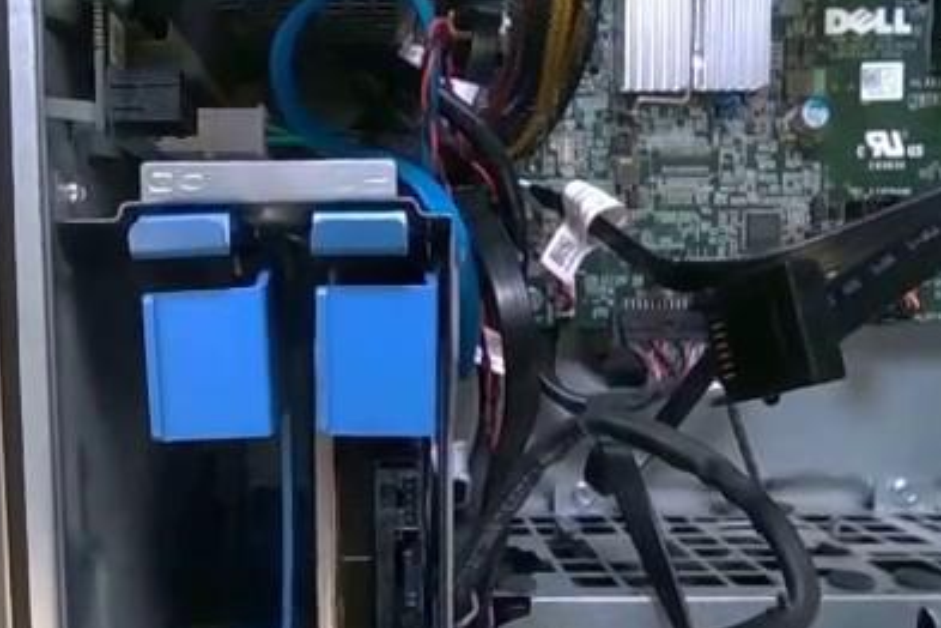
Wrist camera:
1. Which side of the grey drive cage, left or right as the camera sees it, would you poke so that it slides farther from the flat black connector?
right
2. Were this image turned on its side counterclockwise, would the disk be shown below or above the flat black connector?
below
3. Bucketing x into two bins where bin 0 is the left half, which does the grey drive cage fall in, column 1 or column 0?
column 0
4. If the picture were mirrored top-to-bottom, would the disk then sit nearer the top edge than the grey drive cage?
yes
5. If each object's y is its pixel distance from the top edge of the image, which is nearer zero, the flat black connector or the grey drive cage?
the grey drive cage
